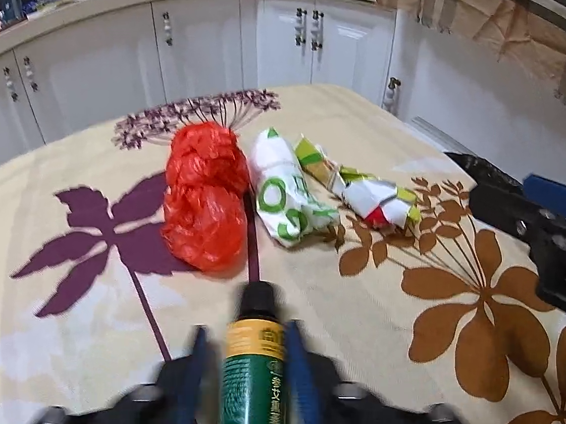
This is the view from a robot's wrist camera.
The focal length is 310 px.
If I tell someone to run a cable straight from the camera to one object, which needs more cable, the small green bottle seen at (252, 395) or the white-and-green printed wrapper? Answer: the white-and-green printed wrapper
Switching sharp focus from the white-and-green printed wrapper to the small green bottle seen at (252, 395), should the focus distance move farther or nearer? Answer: nearer
